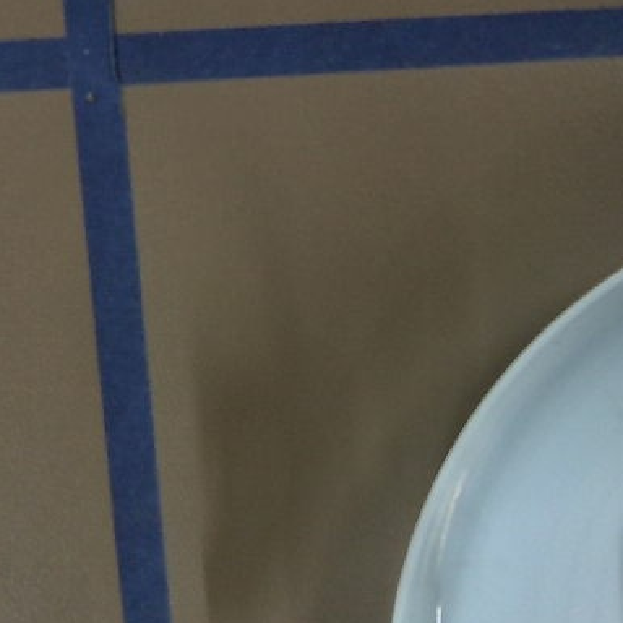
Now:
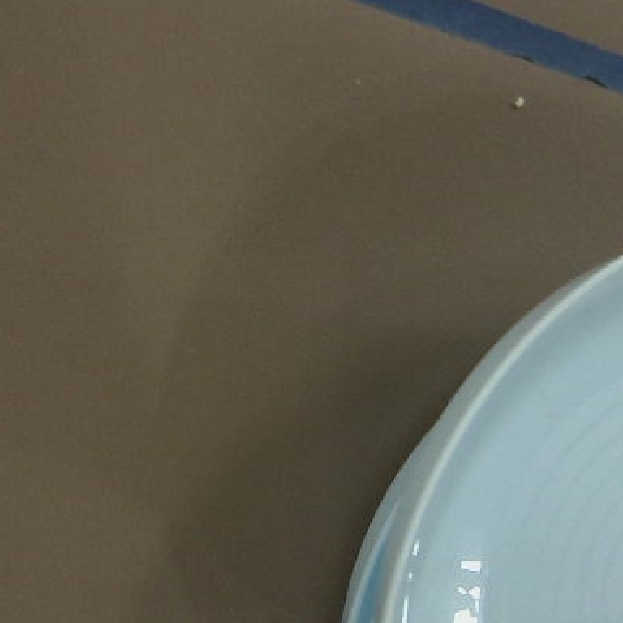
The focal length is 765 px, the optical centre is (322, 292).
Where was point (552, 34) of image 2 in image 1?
out of view
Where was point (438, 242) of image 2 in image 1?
out of view
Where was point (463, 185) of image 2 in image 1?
out of view
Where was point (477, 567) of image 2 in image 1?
out of view
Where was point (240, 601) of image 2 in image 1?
out of view
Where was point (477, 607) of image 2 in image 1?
out of view
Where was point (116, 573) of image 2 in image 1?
out of view
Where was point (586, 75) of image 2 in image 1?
out of view
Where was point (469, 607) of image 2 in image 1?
out of view
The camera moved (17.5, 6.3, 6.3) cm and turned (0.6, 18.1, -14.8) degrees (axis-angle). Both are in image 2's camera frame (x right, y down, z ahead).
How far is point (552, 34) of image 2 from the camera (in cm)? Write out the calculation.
In image 1: out of view, so can't triangulate
Depth ≈ 19.7 cm
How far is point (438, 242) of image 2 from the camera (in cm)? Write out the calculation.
In image 1: out of view, so can't triangulate
Depth ≈ 19.4 cm
